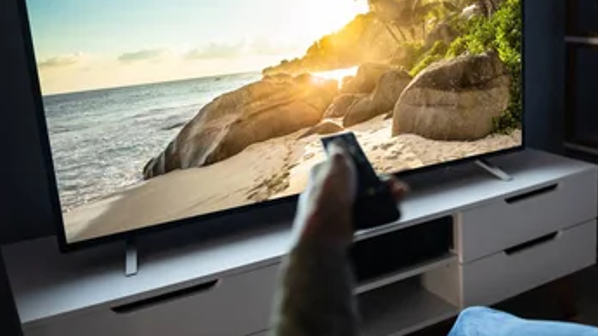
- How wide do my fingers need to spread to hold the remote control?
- 0.05 meters
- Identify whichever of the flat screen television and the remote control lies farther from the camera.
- the flat screen television
